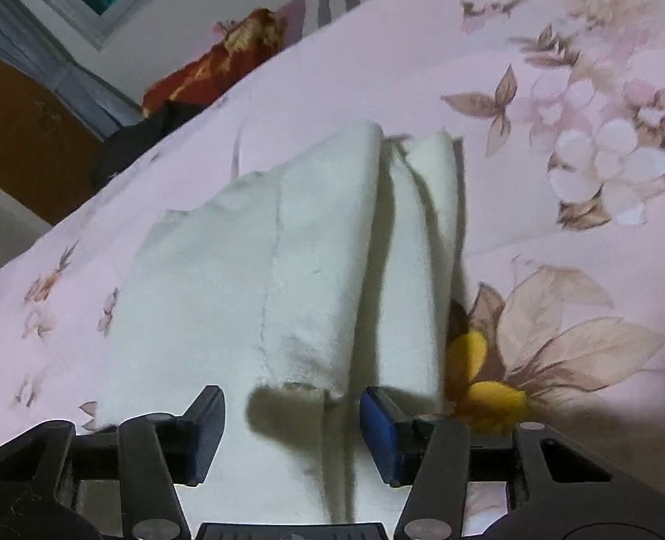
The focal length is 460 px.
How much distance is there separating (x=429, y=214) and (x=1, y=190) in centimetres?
287.4

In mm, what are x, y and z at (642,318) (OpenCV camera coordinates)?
(110, 16, 136)

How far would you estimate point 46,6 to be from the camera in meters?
1.488

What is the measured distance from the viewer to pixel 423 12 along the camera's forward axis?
323mm

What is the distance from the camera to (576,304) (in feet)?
0.508

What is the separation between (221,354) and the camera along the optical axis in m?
0.167

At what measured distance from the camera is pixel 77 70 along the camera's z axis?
5.495ft

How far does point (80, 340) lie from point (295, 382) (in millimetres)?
302

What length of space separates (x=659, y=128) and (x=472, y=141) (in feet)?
0.326

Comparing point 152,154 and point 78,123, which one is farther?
point 78,123

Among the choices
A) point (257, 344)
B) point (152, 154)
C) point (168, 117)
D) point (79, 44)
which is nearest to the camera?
point (257, 344)

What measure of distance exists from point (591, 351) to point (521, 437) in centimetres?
8.1

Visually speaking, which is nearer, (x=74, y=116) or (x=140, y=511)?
(x=140, y=511)

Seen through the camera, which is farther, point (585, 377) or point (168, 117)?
point (168, 117)

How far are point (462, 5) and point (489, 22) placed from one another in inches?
1.69

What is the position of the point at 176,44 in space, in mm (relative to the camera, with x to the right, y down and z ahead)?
(-644, -969, 1718)

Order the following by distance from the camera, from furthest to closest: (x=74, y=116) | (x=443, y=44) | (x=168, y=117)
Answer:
(x=74, y=116) → (x=168, y=117) → (x=443, y=44)

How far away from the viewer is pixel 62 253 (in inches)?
20.69

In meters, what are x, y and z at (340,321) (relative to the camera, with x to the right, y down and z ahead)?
(0.003, 0.017, 0.156)

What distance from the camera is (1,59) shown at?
148.8cm

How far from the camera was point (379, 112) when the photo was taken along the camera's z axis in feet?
0.935

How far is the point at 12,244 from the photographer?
2.270m

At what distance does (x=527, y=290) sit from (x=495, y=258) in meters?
0.022
